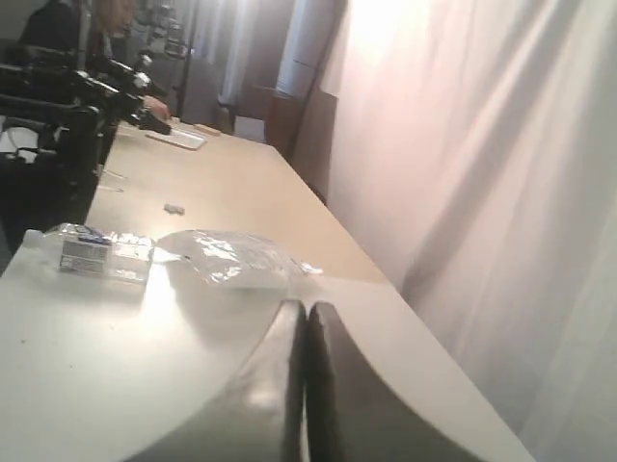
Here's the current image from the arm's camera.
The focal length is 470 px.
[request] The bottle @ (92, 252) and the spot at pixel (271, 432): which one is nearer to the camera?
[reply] the spot at pixel (271, 432)
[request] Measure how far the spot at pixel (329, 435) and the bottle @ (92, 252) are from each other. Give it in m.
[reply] 0.643 m
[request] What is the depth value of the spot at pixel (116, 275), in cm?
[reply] 65.1 cm
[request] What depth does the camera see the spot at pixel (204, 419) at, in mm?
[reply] 68 mm
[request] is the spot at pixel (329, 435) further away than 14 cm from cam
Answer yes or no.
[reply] no
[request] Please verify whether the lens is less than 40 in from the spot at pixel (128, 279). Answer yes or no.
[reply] yes
